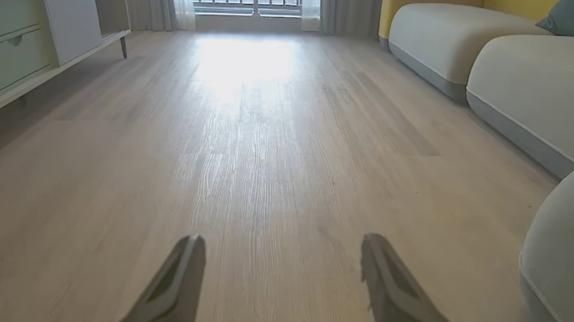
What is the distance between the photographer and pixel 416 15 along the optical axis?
2310mm

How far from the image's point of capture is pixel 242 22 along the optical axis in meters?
3.481

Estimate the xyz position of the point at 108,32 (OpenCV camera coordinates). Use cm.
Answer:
(-93.6, -66.9, 217.0)

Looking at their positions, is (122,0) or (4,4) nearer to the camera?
(4,4)

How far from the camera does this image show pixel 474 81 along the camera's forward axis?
5.441 feet

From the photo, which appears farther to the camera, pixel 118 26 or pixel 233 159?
pixel 118 26

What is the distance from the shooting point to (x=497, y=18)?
192.0 cm

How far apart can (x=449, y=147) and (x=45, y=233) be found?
127.2 cm

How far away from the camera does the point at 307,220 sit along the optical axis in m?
0.997

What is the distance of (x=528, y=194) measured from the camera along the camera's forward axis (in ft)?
3.781

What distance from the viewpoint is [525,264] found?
26.40 inches

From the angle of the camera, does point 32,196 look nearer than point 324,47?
Yes

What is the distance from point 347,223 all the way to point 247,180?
0.338 metres

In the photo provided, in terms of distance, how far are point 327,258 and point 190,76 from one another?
1565mm

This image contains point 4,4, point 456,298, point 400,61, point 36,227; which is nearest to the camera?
point 456,298

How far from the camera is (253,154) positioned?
1.336 meters

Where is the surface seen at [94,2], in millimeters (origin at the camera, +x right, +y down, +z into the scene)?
(-872, -713, 1875)

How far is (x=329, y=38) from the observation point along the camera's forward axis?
3289 mm

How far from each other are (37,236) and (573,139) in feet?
4.643

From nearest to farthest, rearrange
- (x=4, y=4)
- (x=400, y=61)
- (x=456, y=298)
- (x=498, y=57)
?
1. (x=456, y=298)
2. (x=4, y=4)
3. (x=498, y=57)
4. (x=400, y=61)

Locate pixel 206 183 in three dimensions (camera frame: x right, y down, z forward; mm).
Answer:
(-233, 66, 1155)

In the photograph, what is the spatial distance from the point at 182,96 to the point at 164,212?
0.972m

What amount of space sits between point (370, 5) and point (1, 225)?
10.492 ft
